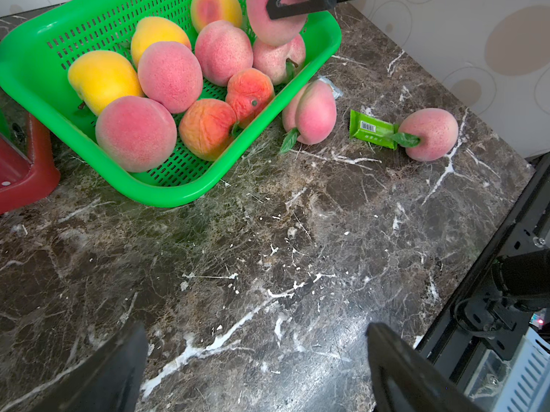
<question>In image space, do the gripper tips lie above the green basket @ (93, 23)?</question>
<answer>no</answer>
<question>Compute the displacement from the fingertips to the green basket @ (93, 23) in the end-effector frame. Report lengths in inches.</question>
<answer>7.8 inches to the left / 4.9 inches up / 11.8 inches forward</answer>
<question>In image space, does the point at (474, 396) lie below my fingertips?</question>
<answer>yes</answer>
